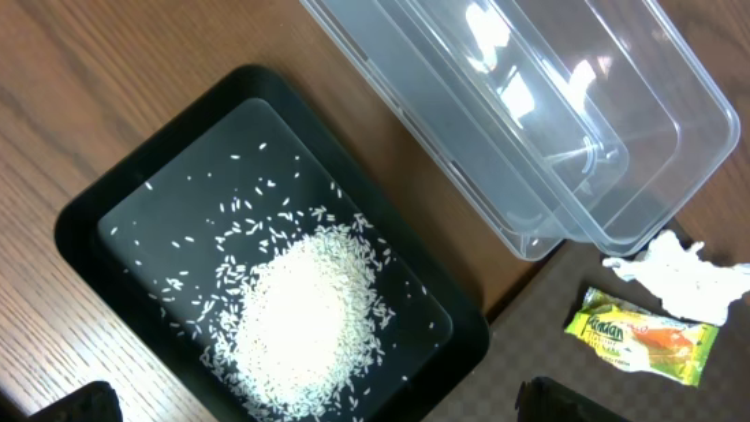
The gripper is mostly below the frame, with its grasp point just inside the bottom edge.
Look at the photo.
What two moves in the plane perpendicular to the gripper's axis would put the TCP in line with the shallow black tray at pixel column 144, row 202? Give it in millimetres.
left by 126 millimetres / down by 42 millimetres
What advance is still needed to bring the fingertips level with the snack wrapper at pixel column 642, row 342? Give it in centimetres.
23.2 centimetres
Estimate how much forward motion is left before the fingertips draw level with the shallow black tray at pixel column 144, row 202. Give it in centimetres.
23.5 centimetres
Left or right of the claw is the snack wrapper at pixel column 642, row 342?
right
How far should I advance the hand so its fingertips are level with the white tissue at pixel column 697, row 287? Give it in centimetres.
25.9 centimetres
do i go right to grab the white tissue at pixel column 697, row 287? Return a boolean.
true
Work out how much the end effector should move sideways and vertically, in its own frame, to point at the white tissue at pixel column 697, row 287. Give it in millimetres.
right by 334 millimetres / down by 128 millimetres
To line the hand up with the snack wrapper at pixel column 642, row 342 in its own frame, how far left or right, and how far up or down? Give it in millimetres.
right by 280 millimetres / down by 166 millimetres
